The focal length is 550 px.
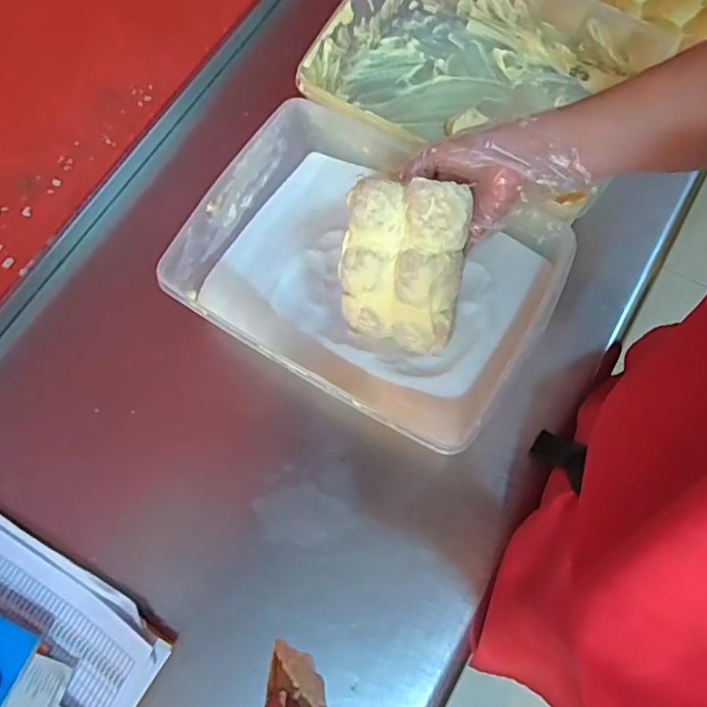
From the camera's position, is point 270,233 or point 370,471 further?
point 270,233

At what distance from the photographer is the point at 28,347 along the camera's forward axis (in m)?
0.630

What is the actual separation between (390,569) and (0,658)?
0.342m

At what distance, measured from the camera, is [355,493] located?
0.541 metres

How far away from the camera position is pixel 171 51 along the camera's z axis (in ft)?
2.149

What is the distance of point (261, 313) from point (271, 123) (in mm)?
200

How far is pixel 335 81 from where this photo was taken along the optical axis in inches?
25.61

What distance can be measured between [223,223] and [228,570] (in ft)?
1.119

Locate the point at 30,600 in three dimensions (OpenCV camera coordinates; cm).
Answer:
(-29.4, 22.7, 54.6)

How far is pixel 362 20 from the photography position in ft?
2.084

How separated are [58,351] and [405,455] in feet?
1.274

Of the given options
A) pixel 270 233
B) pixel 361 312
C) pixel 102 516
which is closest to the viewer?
pixel 361 312

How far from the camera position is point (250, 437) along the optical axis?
57.0cm

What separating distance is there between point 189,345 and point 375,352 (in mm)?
217

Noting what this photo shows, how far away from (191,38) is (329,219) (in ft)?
0.970

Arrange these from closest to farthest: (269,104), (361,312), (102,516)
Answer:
(361,312) → (102,516) → (269,104)

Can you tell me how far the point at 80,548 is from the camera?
556 mm

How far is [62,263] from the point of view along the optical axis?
65.8cm

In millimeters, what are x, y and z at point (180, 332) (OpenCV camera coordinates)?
(-185, -23, 619)

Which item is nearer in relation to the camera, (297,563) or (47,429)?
(297,563)

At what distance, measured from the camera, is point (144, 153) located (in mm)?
681

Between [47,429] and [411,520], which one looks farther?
[47,429]

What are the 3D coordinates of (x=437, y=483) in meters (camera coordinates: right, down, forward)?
(0.084, 0.127, 0.538)
